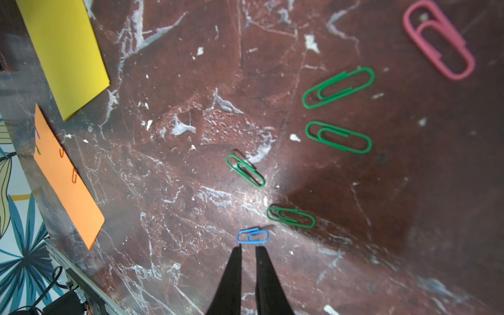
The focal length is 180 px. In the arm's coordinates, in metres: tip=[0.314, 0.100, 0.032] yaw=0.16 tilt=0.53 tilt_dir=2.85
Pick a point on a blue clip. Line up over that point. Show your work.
Blue clip: at (254, 231)
Where the gripper would land: (266, 229)
Offset right in the image ≈ -0.009 m
Offset up in the image ≈ -0.005 m
Image right, in the arm's axes = (cos(yaw), sin(yaw)) = (cos(0.16), sin(0.16)) = (0.987, 0.159)
Image up, in the arm's axes = (-sin(yaw), cos(yaw)) = (-0.159, 0.987)
Move = offset right × image right + offset up × image up = -0.009 × (0.987, 0.159) + (-0.005) × (-0.159, 0.987) = (-0.008, -0.006) m
Target = tip + move = (0.314, 0.100) + (-0.008, -0.006) = (0.306, 0.094) m
Length of the move = √((-0.008)² + (-0.006)²) = 0.010 m
Lined up before the move (within 0.02 m)? 0.010 < 0.02, so yes
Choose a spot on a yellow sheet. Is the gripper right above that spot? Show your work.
Yellow sheet: at (56, 20)
Where the gripper would land: (266, 229)
Offset right in the image ≈ -0.237 m
Offset up in the image ≈ 0.155 m
Image right, in the arm's axes = (cos(yaw), sin(yaw)) = (cos(0.16), sin(0.16)) = (0.987, 0.159)
Image up, in the arm's axes = (-sin(yaw), cos(yaw)) = (-0.159, 0.987)
Move = offset right × image right + offset up × image up = -0.237 × (0.987, 0.159) + 0.155 × (-0.159, 0.987) = (-0.259, 0.115) m
Target = tip + move = (0.314, 0.100) + (-0.259, 0.115) = (0.055, 0.215) m
Length of the move = √((-0.259)² + 0.115²) = 0.283 m
Lined up (within 0.02 m)? 0.283 ≥ 0.02, so no
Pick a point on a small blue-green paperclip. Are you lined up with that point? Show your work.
Small blue-green paperclip: at (329, 128)
Where the gripper would land: (266, 229)
Offset right in the image ≈ 0.032 m
Offset up in the image ≈ 0.064 m
Image right, in the arm's axes = (cos(yaw), sin(yaw)) = (cos(0.16), sin(0.16)) = (0.987, 0.159)
Image up, in the arm's axes = (-sin(yaw), cos(yaw)) = (-0.159, 0.987)
Move = offset right × image right + offset up × image up = 0.032 × (0.987, 0.159) + 0.064 × (-0.159, 0.987) = (0.021, 0.068) m
Target = tip + move = (0.314, 0.100) + (0.021, 0.068) = (0.335, 0.168) m
Length of the move = √(0.021² + 0.068²) = 0.071 m
Lined up (within 0.02 m)? 0.071 ≥ 0.02, so no
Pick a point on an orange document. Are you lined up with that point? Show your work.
Orange document: at (50, 155)
Where the gripper would land: (266, 229)
Offset right in the image ≈ -0.409 m
Offset up in the image ≈ -0.003 m
Image right, in the arm's axes = (cos(yaw), sin(yaw)) = (cos(0.16), sin(0.16)) = (0.987, 0.159)
Image up, in the arm's axes = (-sin(yaw), cos(yaw)) = (-0.159, 0.987)
Move = offset right × image right + offset up × image up = -0.409 × (0.987, 0.159) + (-0.003) × (-0.159, 0.987) = (-0.403, -0.068) m
Target = tip + move = (0.314, 0.100) + (-0.403, -0.068) = (-0.089, 0.032) m
Length of the move = √((-0.403)² + (-0.068)²) = 0.409 m
Lined up (within 0.02 m)? 0.409 ≥ 0.02, so no
